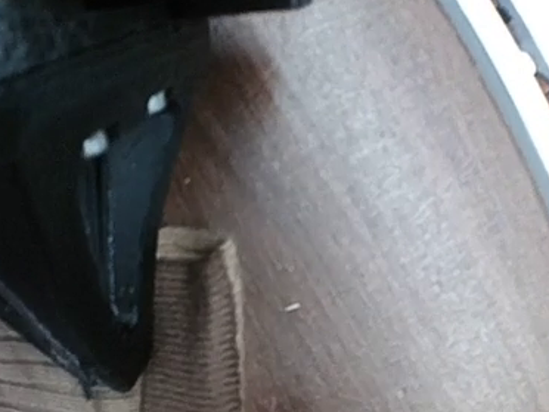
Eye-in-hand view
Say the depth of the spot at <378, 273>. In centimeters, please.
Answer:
Approx. 12.1 centimeters
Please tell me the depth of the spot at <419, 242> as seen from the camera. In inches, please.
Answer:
Approx. 4.8 inches
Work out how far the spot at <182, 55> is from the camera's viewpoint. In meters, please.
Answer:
Approx. 0.085 meters
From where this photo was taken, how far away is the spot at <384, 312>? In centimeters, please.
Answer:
Approx. 12.0 centimeters
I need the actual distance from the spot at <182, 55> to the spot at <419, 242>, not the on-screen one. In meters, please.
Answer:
Approx. 0.074 meters
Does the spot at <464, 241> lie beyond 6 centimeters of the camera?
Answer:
Yes
